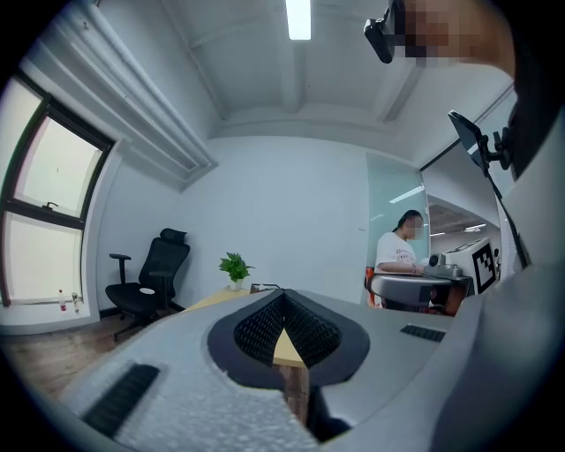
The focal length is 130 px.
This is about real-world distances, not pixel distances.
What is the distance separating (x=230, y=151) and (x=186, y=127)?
73.1 centimetres

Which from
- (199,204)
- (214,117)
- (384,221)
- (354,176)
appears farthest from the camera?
(214,117)

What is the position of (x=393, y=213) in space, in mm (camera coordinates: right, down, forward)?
(1290, -129, 1290)

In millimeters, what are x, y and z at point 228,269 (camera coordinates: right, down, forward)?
(-378, 317, 863)

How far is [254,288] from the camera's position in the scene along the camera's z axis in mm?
843

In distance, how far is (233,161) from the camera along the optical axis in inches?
64.11

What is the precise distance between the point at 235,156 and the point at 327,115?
64.60 inches

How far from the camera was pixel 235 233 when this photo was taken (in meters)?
1.45

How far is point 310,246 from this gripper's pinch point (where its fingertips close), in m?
1.27

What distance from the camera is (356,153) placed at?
1472 mm

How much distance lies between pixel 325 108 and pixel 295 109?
20.50 inches

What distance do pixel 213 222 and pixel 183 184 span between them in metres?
0.87

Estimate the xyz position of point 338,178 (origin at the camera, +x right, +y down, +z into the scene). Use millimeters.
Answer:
(649, -529, 1435)

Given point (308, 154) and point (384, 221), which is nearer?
point (384, 221)

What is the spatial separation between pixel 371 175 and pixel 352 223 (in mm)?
677

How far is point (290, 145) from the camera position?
1.58m

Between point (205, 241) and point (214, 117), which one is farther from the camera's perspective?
point (214, 117)

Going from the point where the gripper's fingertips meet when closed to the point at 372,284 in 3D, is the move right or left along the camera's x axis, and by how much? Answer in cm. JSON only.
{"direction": "right", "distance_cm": 10.1}

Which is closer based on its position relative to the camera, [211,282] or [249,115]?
[211,282]

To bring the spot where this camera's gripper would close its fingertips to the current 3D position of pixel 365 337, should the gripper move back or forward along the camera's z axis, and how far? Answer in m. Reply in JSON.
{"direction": "back", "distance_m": 0.068}

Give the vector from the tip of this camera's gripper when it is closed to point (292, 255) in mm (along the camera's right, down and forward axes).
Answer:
(96, 269, 1232)

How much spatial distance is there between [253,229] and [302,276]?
0.71 meters

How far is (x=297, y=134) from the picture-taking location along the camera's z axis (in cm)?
177.1

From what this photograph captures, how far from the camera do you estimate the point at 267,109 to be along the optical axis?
1914 mm

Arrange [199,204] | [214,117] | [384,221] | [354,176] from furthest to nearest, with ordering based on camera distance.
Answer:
[214,117] → [199,204] → [354,176] → [384,221]

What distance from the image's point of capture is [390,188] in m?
1.34

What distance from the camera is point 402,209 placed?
128.4cm
